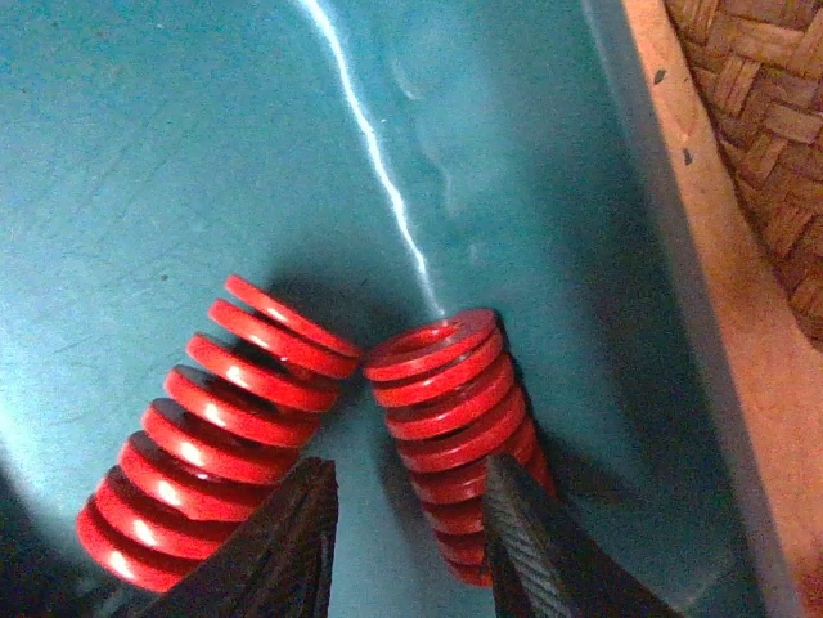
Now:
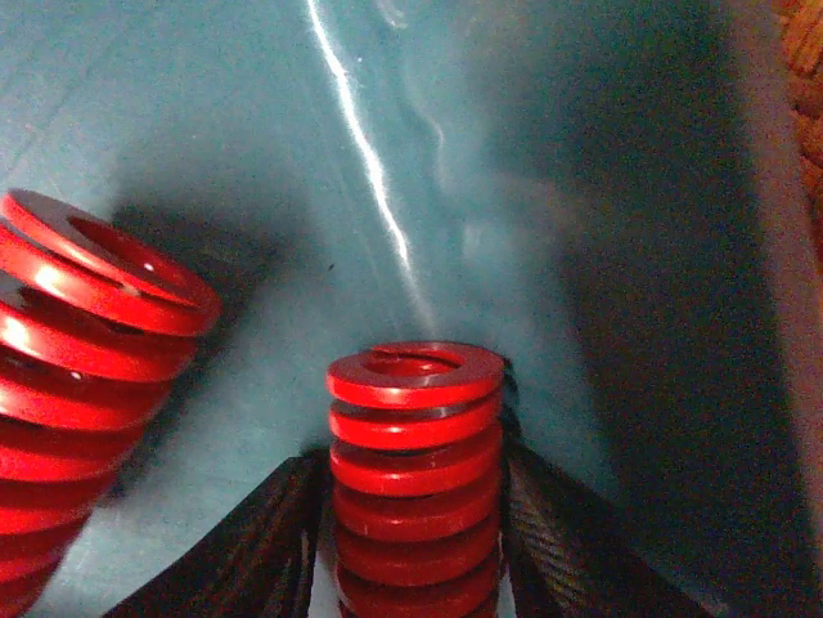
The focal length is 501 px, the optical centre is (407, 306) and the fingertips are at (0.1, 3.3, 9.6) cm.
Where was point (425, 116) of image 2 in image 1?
[435, 163]
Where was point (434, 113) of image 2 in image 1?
[442, 160]
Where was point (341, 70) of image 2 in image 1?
[369, 128]
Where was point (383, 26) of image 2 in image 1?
[402, 97]
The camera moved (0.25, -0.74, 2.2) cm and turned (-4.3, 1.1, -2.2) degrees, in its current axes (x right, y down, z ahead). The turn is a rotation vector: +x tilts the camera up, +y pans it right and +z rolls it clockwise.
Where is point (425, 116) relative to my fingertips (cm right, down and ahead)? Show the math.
In image 1: (435, 163)
Lens distortion: small
Corrected for the turn = (435, 163) rotated by (4.3, -1.1, 2.2) degrees = (432, 123)
Shift in x = 432 - 425 = 7 px, too small to triangulate
Estimated depth ≈ 7.8 cm
Right of the camera = (x - centre x) * depth / focal length = (425 - 407) * 7.8 / 501 = 0.3 cm
Down from the camera = (y - centre y) * depth / focal length = (116 - 306) * 7.8 / 501 = -3.0 cm
Offset = (right, down, depth) - fingertips = (0.3, -3.0, 7.8) - (0.1, 3.3, 9.6) = (0.2, -6.3, -1.8) cm
Would the fingertips close on that exact spot? no
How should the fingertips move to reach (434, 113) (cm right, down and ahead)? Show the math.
In image 1: (442, 160)
Lens distortion: small
Corrected for the turn = (442, 160) rotated by (4.3, -1.1, 2.2) degrees = (440, 120)
Shift in y = 120 - 113 = 7 px, too small to triangulate
Estimated depth ≈ 7.7 cm
Right of the camera = (x - centre x) * depth / focal length = (434 - 407) * 7.7 / 501 = 0.4 cm
Down from the camera = (y - centre y) * depth / focal length = (113 - 306) * 7.7 / 501 = -3.0 cm
Offset = (right, down, depth) - fingertips = (0.4, -3.0, 7.7) - (0.1, 3.3, 9.6) = (0.3, -6.3, -1.9) cm
Would the fingertips close on that exact spot? no
